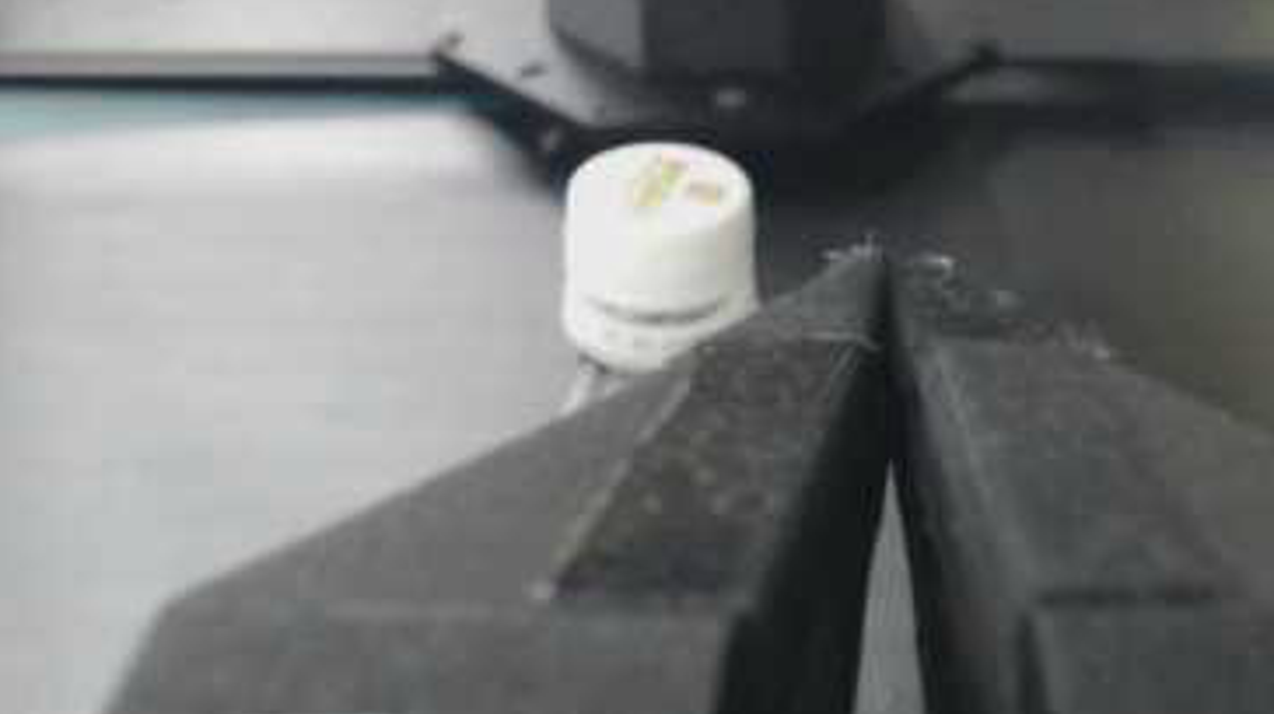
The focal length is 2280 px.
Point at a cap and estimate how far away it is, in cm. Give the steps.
Position in the image: (659, 253)
Edges: (563, 274), (755, 267)
Size in pixels = √((755 - 563)² + (274 - 267)²) = 192 px
True size ≈ 3.3 cm
Distance from the camera = focal length · true size / size in pixels = 2280 · 3.3 / 192 = 39.2 cm
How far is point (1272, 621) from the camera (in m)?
0.087
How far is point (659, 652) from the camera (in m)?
0.085
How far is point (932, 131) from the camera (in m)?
0.756
